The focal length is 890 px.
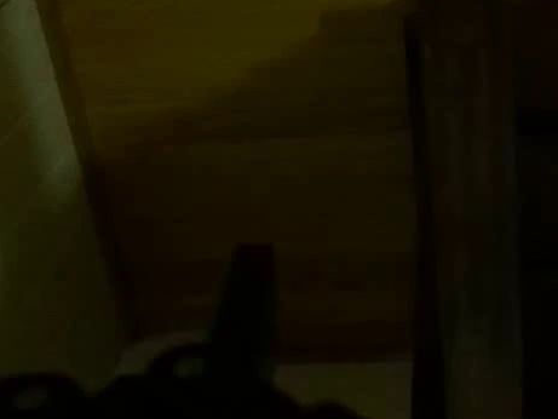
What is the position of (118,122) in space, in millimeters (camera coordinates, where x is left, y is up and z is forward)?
(195, 106, 1097)

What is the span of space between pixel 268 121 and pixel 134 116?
0.535ft

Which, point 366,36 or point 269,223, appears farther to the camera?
point 269,223

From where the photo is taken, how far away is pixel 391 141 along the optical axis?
105.2 cm

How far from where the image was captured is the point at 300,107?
104.7cm

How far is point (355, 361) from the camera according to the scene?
1249mm

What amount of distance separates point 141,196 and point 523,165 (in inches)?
25.91

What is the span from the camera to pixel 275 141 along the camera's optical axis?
1.077m

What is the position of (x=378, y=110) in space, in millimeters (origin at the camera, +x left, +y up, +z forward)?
(-117, 116, 1033)

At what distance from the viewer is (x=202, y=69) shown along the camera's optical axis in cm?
104.0

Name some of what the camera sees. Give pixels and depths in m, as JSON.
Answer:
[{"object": "board", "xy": [464, 81], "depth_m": 0.173}]

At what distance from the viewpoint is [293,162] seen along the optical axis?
3.576ft

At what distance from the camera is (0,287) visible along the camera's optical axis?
937 mm

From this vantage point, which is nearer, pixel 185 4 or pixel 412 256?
pixel 185 4

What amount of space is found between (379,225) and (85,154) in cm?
37.6

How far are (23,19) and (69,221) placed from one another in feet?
0.798

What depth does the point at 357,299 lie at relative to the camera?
3.902 ft
